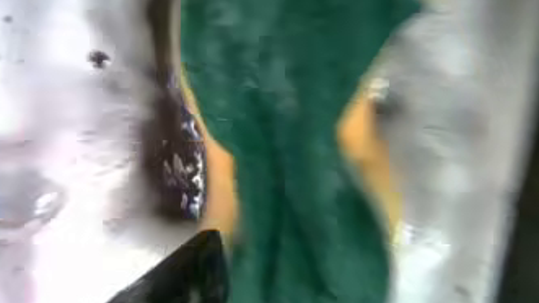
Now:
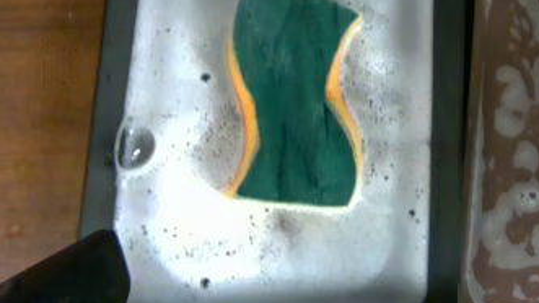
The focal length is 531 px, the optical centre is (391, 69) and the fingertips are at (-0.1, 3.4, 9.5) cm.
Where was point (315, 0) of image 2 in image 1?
out of view
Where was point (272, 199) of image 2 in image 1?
out of view
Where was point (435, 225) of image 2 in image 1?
out of view
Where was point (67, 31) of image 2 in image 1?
out of view
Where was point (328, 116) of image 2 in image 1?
[348, 193]
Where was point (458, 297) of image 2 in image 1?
out of view
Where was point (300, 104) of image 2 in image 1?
[304, 164]
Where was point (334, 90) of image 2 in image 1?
[364, 143]
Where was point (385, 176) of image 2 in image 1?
[428, 242]
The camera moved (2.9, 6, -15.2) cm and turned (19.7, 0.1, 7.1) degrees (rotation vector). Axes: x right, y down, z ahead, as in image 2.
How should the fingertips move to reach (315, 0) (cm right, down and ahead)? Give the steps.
In image 1: out of view, so can't triangulate
Estimated depth ≈ 28.6 cm
Right of the camera = (x − centre x) × depth / focal length = (315 − 391) × 28.6 / 531 = -4.1 cm
Down from the camera = (y − centre y) × depth / focal length = (0 − 69) × 28.6 / 531 = -3.7 cm
Offset = (right, down, depth) − fingertips = (-4.1, -3.7, 28.6) − (-0.1, 3.4, 9.5) = (-4.0, -7.1, 19.1) cm
Would closing now pinch that exact spot? no
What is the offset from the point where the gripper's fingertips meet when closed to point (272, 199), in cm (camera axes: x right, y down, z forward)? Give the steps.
In image 1: out of view, so can't triangulate
Estimated depth ≈ 27.0 cm
Right of the camera = (x − centre x) × depth / focal length = (272 − 391) × 27.0 / 531 = -6.1 cm
Down from the camera = (y − centre y) × depth / focal length = (199 − 69) × 27.0 / 531 = 6.6 cm
Offset = (right, down, depth) − fingertips = (-6.1, 6.6, 27.0) − (-0.1, 3.4, 9.5) = (-6.0, 3.2, 17.5) cm
Would closing now pinch that exact spot? no
